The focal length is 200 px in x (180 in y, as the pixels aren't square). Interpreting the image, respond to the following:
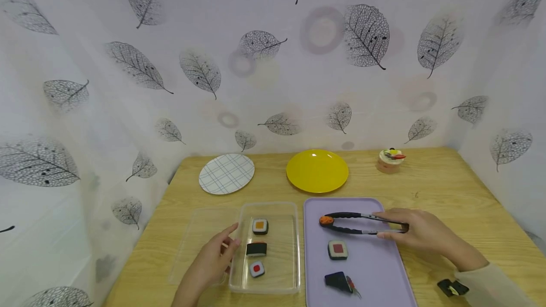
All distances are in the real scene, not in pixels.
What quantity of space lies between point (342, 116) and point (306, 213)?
1.132ft

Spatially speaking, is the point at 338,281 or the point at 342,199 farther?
the point at 342,199

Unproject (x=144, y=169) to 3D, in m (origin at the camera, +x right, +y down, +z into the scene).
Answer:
(-0.385, 0.055, 0.615)

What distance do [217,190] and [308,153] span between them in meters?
0.328

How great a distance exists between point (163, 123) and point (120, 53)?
9.67 inches

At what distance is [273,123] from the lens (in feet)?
2.218

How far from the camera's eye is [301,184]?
0.639 meters

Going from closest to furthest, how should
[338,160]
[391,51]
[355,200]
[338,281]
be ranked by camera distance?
[338,281]
[391,51]
[355,200]
[338,160]

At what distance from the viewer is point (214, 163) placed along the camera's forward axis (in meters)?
0.771

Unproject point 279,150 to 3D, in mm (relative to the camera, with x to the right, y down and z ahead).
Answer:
(25, -10, 762)

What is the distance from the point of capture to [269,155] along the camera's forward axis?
76.5 centimetres

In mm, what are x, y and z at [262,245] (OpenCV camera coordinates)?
(-26, 257, 511)

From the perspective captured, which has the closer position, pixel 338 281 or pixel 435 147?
pixel 338 281

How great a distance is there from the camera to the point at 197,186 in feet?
2.303

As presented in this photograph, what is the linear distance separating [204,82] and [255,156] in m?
0.330

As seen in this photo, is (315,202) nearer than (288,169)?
Yes

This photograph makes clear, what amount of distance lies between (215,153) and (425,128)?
0.730 meters

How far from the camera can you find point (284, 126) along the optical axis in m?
0.684

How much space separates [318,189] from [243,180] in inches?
9.93

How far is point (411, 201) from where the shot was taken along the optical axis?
1.868 ft

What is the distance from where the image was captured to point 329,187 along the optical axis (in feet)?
2.053

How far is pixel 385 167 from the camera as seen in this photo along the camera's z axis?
0.639m

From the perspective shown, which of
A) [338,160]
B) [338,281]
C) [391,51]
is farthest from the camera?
[338,160]
